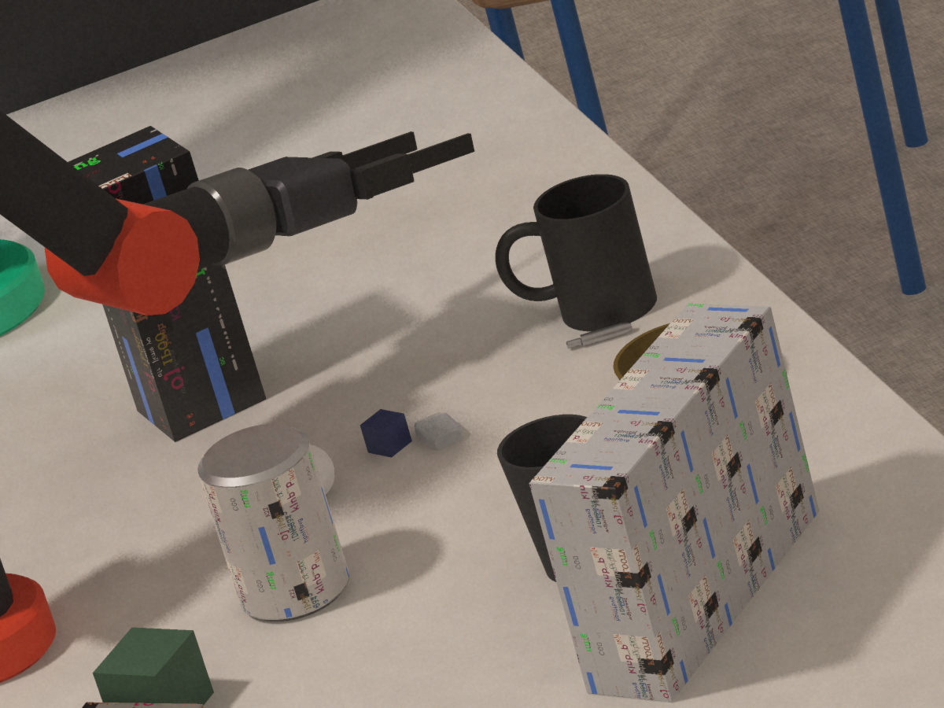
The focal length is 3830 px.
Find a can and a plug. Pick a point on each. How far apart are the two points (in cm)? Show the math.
Can: at (274, 522), depth ~ 244.3 cm
Plug: at (438, 430), depth ~ 263.5 cm
Difference across the image ~ 11.7 cm
Depth difference = 263.5 - 244.3 = 19.2 cm
Straight-line distance = sqrt(difference across the image**2 + depth difference**2) = sqrt(11.7**2 + 19.2**2) = 22.5 cm
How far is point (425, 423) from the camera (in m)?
2.648
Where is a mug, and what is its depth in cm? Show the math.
Pixel: (587, 253)
Edges: (552, 186), (588, 331)
Apparent size = sqrt((588 - 552)**2 + (331 - 186)**2) = 149 px
True size ~ 10.7 cm
Distance from the camera = focal length * true size / apparent size = 3830 * 10.7 / 149 = 275.0 cm
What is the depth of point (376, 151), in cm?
276.1
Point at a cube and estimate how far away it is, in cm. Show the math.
Pixel: (385, 433)
Edges: (379, 410), (392, 455)
Apparent size = sqrt((392 - 379)**2 + (455 - 410)**2) = 47 px
True size ~ 3.4 cm
Distance from the camera = focal length * true size / apparent size = 3830 * 3.4 / 47 = 277.1 cm
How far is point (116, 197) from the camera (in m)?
2.658
